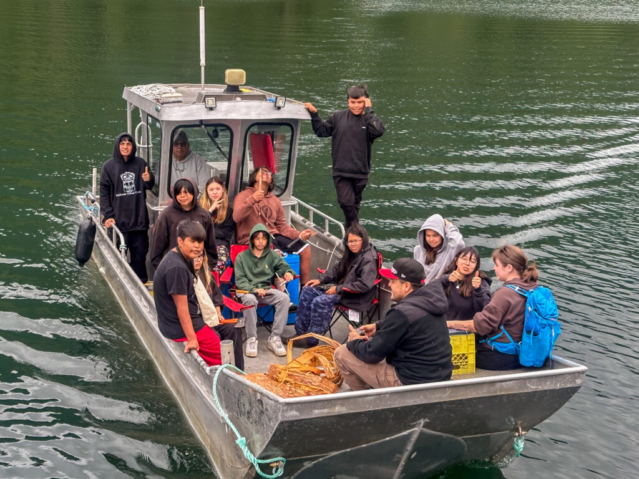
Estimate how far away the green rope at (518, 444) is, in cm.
723.8
